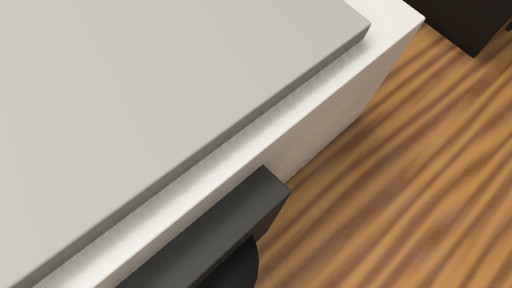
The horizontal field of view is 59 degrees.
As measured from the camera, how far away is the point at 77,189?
0.800 feet

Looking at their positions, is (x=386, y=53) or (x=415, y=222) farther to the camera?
(x=415, y=222)

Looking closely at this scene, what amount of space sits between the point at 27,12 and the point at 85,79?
0.224 feet

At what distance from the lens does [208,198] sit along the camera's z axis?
0.29 metres

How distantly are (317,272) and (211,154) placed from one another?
204mm

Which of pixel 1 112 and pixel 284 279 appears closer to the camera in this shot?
pixel 1 112

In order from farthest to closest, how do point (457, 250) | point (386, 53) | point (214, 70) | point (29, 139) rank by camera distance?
point (457, 250)
point (386, 53)
point (214, 70)
point (29, 139)

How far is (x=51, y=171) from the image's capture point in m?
0.25

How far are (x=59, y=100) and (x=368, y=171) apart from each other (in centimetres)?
35.1

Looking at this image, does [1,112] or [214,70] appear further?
[214,70]

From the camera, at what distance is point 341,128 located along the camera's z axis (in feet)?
1.69

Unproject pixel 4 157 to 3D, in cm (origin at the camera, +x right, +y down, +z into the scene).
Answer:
(-13.6, 0.7, 24.5)

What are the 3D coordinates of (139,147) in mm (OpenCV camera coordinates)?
(-68, 2, 265)

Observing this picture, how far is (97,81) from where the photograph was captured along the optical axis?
11.18 inches

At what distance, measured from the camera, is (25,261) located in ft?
0.72

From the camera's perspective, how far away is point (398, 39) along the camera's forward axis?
399 mm

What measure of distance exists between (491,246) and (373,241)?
139 millimetres

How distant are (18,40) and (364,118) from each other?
0.39 m

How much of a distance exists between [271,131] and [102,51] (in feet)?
0.41

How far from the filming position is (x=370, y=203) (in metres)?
0.49

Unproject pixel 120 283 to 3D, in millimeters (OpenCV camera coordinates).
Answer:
(-81, 83, 271)

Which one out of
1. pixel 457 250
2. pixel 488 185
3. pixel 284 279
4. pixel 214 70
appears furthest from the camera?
pixel 488 185

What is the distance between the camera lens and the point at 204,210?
0.990ft
